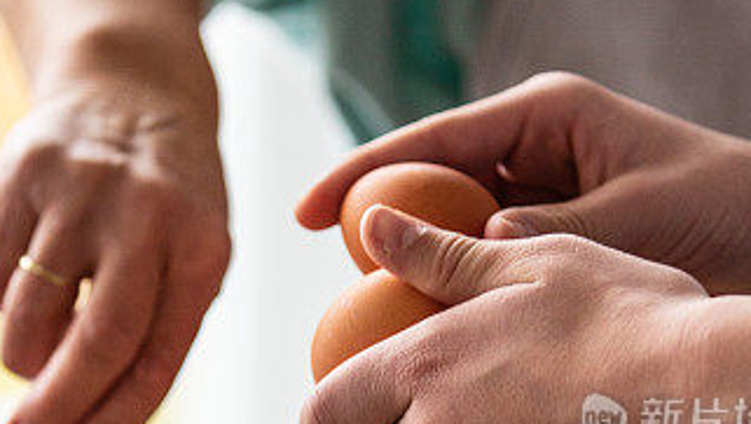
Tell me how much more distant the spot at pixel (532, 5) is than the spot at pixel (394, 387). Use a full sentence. Relative to the camera, the spot at pixel (532, 5) is deeper than the spot at pixel (394, 387) by 0.482 meters.
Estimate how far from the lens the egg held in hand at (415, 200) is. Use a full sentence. The egg held in hand at (415, 200) appears at a camera distance of 1.083 meters.
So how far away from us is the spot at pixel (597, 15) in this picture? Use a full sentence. From the lens, the spot at pixel (597, 15) is about 1.462 meters away.
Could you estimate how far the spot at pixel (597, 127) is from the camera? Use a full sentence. The camera is separated from the spot at pixel (597, 127) by 1.155 meters.
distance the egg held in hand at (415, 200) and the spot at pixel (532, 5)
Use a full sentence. The Euclidean distance from the egg held in hand at (415, 200) to the spot at pixel (532, 5) measures 0.429 meters.
